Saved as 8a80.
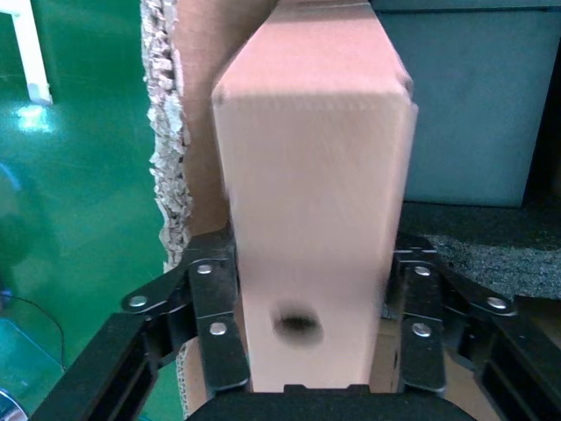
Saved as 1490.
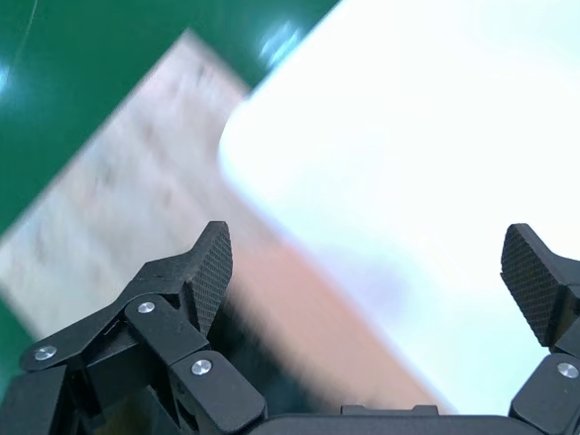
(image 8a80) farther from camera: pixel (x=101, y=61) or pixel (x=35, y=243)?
pixel (x=35, y=243)
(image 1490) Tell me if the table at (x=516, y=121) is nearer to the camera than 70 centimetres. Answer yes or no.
yes
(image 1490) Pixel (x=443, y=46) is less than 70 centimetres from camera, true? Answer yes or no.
yes
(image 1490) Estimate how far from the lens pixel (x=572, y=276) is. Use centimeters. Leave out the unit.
11.3
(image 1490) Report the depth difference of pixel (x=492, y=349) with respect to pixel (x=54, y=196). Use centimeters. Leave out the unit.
-7.5
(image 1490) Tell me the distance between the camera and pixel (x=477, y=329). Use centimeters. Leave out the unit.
35.1
